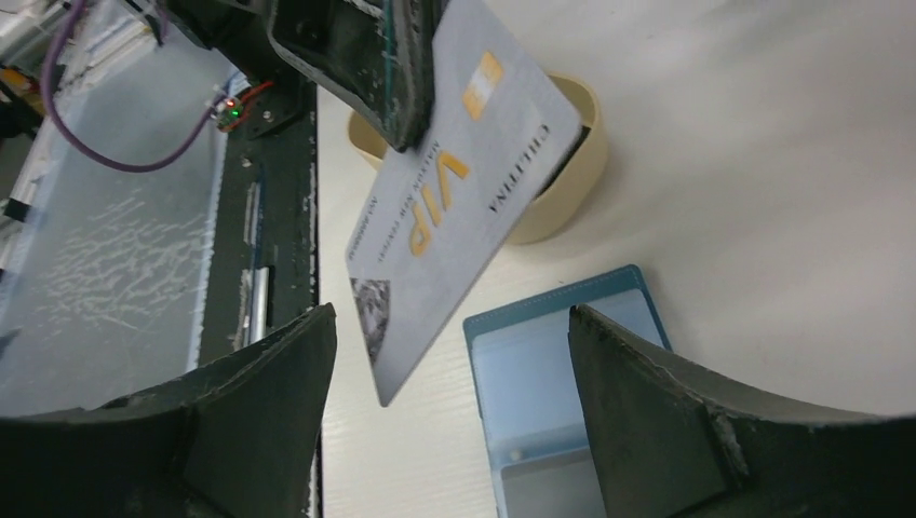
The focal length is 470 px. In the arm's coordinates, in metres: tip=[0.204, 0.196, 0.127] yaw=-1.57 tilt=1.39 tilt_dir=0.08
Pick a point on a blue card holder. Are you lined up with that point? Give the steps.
Blue card holder: pixel (533, 418)
Spot straight below the gripper: (450, 313)
Gap right in the image ≈ -0.005 m (measured in the arm's xy plane; from this camera angle, the point appears right of the landing spot)
Gap up in the image ≈ -0.016 m
Image right, in the arm's axes = (cos(yaw), sin(yaw)) = (cos(-1.57), sin(-1.57)) = (0.001, -1.000)
Image up, in the arm's axes = (-sin(yaw), cos(yaw)) = (1.000, 0.001)
Move = gap right × image right + gap up × image up = -0.005 × (0.001, -1.000) + (-0.016) × (1.000, 0.001) = (-0.016, 0.005) m
Goal = tip + move = (0.204, 0.196) + (-0.016, 0.005) = (0.188, 0.201) m
Distance to move = √((-0.016)² + 0.005²) = 0.017 m
Lined up (within 0.02 m)? 0.017 < 0.02, so yes
